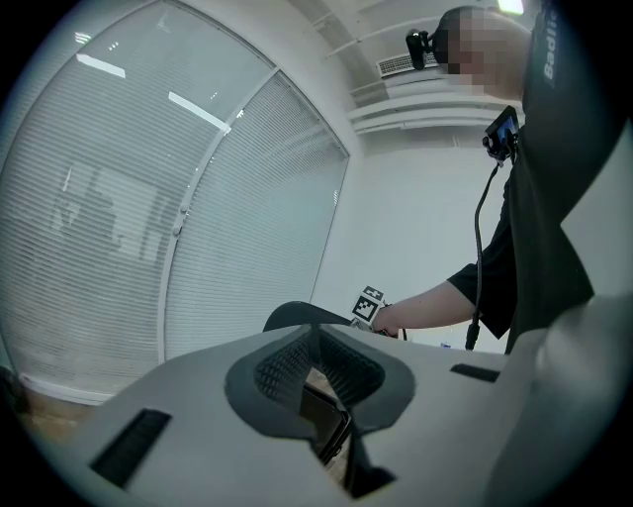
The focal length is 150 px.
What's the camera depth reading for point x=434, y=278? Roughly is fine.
The distance between the camera and point x=434, y=278 comes out to 104 centimetres.
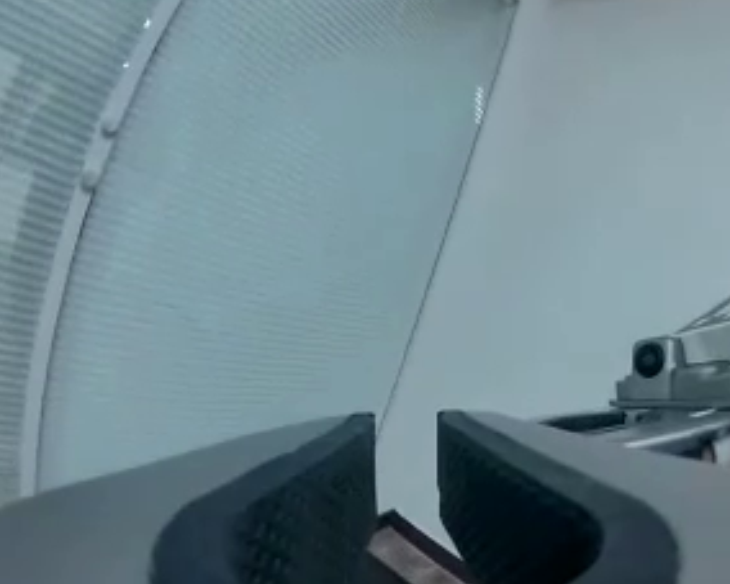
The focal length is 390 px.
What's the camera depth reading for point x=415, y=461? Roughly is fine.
The distance between the camera and point x=415, y=461 comes out to 146 centimetres.
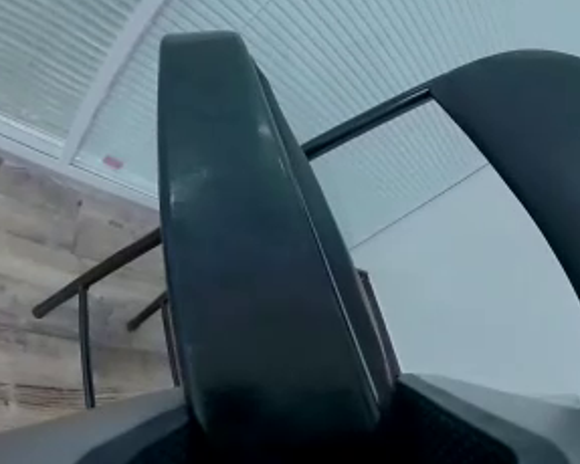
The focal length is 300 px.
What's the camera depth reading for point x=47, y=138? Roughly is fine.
The distance between the camera and point x=47, y=138 comes out to 66 centimetres.
